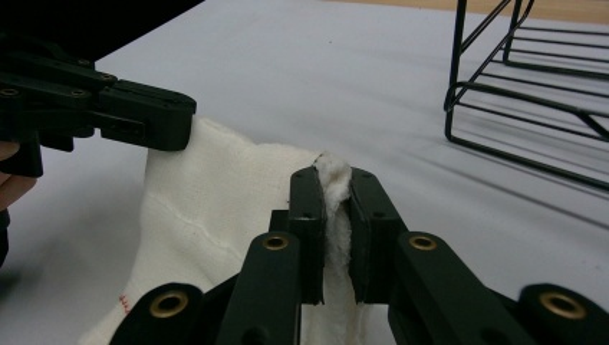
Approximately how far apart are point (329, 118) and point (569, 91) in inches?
6.97

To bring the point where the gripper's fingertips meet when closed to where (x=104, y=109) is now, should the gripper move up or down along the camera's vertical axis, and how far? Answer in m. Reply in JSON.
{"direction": "up", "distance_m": 0.036}

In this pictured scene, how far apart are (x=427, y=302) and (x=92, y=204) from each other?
286 millimetres

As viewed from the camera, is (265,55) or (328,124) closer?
(328,124)

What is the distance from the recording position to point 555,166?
0.188m

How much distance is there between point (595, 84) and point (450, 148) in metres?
0.121

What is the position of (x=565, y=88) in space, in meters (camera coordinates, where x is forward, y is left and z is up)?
(0.228, -0.192, 0.062)

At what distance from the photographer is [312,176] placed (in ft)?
0.307

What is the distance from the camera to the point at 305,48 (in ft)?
1.198

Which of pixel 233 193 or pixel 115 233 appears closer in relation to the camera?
pixel 233 193

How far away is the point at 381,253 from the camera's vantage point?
7.4cm

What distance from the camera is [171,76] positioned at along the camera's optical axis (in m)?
0.395

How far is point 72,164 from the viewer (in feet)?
1.015

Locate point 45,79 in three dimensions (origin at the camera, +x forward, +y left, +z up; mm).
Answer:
(156, 130, 47)

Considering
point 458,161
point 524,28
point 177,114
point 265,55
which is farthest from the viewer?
point 265,55

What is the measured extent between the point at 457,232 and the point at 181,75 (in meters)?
0.358

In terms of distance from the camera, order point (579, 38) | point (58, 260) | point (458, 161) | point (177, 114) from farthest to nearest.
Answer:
point (579, 38)
point (58, 260)
point (458, 161)
point (177, 114)

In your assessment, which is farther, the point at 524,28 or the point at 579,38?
the point at 524,28

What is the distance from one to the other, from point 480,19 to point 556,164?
20.4 centimetres

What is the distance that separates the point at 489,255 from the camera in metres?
0.161

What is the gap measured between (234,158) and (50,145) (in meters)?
0.124

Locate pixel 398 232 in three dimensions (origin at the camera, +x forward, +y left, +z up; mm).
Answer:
(73, -22, -14)

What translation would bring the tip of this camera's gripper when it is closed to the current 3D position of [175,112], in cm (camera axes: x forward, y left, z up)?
(3.5, 6.9, 3.5)

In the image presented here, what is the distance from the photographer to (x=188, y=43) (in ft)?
1.511

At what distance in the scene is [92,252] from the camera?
22.4cm

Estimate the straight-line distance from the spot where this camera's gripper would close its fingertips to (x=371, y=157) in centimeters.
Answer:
12.2

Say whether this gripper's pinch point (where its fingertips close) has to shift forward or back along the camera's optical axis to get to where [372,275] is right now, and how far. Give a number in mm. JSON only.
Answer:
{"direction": "back", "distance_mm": 38}
